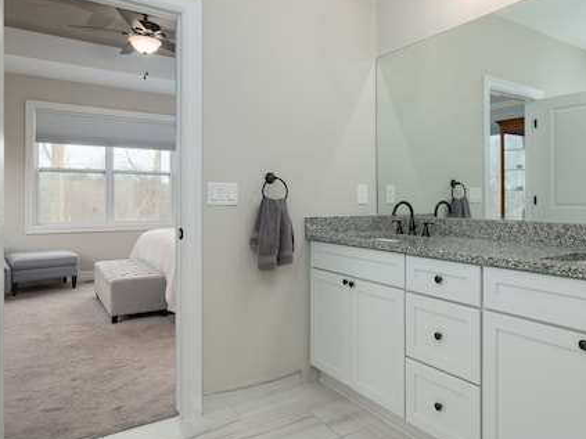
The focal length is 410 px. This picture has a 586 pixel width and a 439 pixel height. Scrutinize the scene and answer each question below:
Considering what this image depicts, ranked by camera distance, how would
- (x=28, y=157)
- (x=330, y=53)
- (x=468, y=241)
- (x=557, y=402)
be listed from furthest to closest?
1. (x=28, y=157)
2. (x=330, y=53)
3. (x=468, y=241)
4. (x=557, y=402)

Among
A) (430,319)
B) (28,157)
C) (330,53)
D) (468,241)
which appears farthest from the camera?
(28,157)

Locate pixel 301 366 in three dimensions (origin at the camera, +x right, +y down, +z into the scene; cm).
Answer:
(6, 87, 252)

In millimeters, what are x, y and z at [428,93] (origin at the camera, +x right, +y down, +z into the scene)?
(846, -784, 2483)

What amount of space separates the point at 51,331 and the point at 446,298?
3.28 metres

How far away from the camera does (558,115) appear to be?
1.83 meters

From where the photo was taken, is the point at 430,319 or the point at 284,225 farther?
the point at 284,225

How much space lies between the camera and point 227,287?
2262mm

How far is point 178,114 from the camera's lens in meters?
2.11

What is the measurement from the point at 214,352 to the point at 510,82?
208 centimetres

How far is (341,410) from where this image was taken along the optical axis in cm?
221

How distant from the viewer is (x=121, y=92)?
5846 millimetres

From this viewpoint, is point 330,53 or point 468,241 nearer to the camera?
point 468,241

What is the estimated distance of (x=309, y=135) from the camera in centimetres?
247

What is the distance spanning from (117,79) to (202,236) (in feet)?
13.5

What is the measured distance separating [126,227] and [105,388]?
150 inches

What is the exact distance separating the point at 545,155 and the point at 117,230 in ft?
17.9

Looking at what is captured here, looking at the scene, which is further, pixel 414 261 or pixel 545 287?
pixel 414 261

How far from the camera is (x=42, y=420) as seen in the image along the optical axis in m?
2.18

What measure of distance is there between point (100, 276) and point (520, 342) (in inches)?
155

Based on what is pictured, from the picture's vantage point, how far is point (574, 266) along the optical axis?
125cm

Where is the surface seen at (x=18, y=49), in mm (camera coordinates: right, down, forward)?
(-2891, -1812, 4447)

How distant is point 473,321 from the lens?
156 cm
